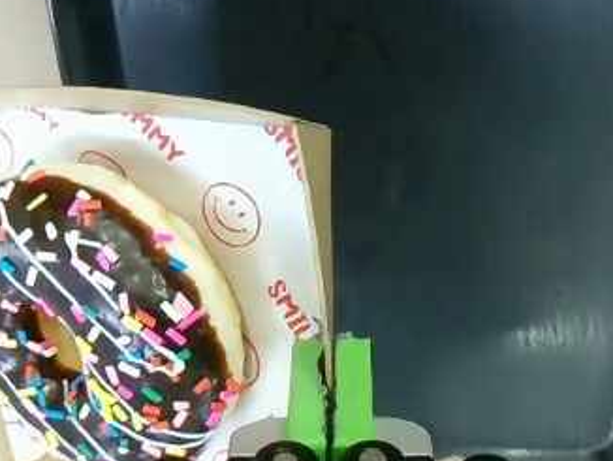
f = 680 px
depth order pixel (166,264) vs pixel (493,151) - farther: pixel (493,151)
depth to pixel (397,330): 34 centimeters
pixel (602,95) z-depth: 26 centimeters
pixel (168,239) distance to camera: 15 centimeters
